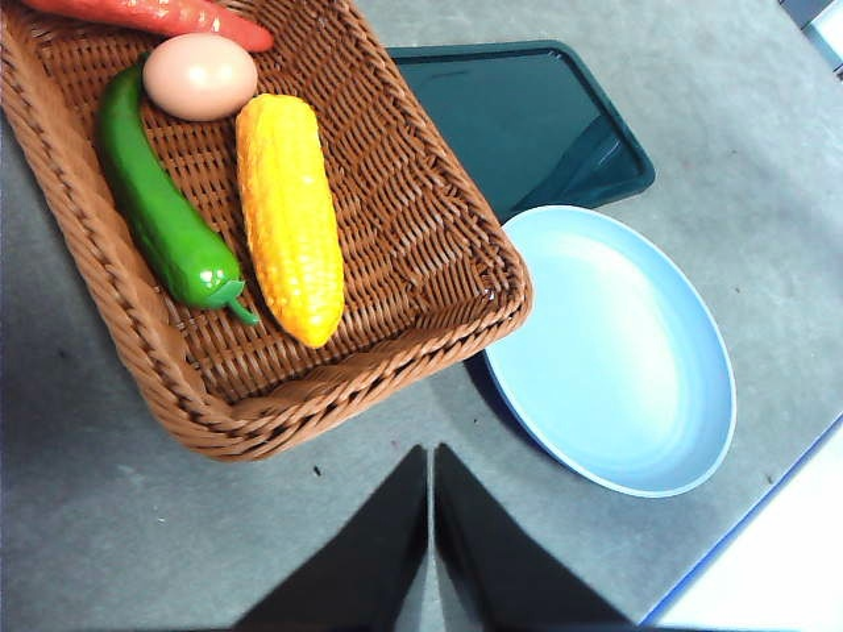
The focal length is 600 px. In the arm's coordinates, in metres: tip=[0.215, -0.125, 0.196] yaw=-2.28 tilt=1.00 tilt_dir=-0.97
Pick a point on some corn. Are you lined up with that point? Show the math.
Corn: at (289, 217)
Where the gripper would land, going straight down: (282, 597)
Error right in the image ≈ -0.031 m
Error up in the image ≈ 0.156 m
Image right, in the arm's axes = (cos(yaw), sin(yaw)) = (cos(-2.28), sin(-2.28)) = (-0.651, -0.759)
Image up, in the arm's axes = (-sin(yaw), cos(yaw)) = (0.759, -0.651)
Move = error right × image right + error up × image up = -0.031 × (-0.651, -0.759) + 0.156 × (0.759, -0.651) = (0.139, -0.078) m
Goal = tip + move = (0.215, -0.125) + (0.139, -0.078) = (0.354, -0.203) m
Length of the move = √(0.139² + (-0.078)²) = 0.159 m
Lined up (within 0.02 m)? 0.159 ≥ 0.02, so no
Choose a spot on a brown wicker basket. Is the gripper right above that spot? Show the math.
Brown wicker basket: at (407, 223)
Where the gripper would land, going straight down: (282, 597)
Error right in the image ≈ 0.037 m
Error up in the image ≈ 0.195 m
Image right, in the arm's axes = (cos(yaw), sin(yaw)) = (cos(-2.28), sin(-2.28)) = (-0.651, -0.759)
Image up, in the arm's axes = (-sin(yaw), cos(yaw)) = (0.759, -0.651)
Move = error right × image right + error up × image up = 0.037 × (-0.651, -0.759) + 0.195 × (0.759, -0.651) = (0.124, -0.155) m
Goal = tip + move = (0.215, -0.125) + (0.124, -0.155) = (0.339, -0.280) m
Length of the move = √(0.124² + (-0.155)²) = 0.198 m
Lined up (within 0.02 m)? 0.198 ≥ 0.02, so no
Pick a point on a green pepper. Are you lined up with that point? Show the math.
Green pepper: at (158, 210)
Where the gripper would land, going straight down: (282, 597)
Error right in the image ≈ -0.087 m
Error up in the image ≈ 0.148 m
Image right, in the arm's axes = (cos(yaw), sin(yaw)) = (cos(-2.28), sin(-2.28)) = (-0.651, -0.759)
Image up, in the arm's axes = (-sin(yaw), cos(yaw)) = (0.759, -0.651)
Move = error right × image right + error up × image up = -0.087 × (-0.651, -0.759) + 0.148 × (0.759, -0.651) = (0.169, -0.030) m
Goal = tip + move = (0.215, -0.125) + (0.169, -0.030) = (0.384, -0.155) m
Length of the move = √(0.169² + (-0.030)²) = 0.172 m
Lined up (within 0.02 m)? 0.172 ≥ 0.02, so no
